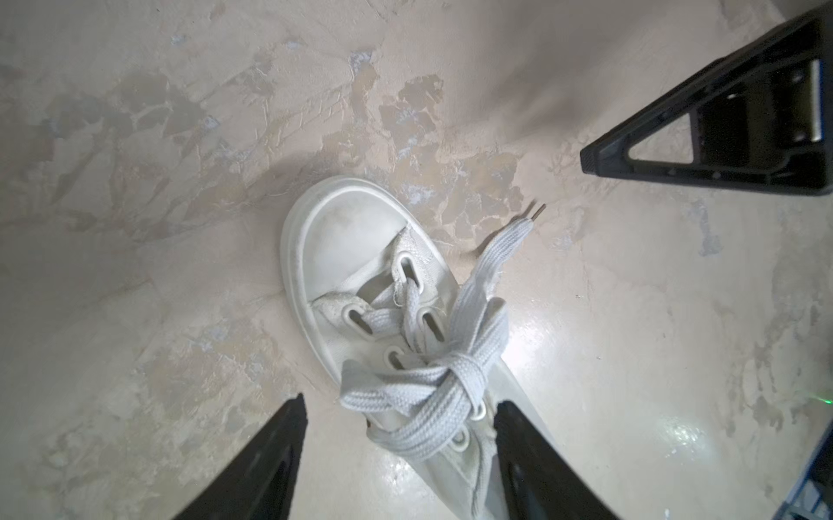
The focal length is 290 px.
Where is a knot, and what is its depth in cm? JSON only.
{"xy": [458, 362], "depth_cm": 13.2}
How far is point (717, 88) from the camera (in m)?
0.130
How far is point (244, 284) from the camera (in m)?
0.192
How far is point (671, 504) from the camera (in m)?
0.265
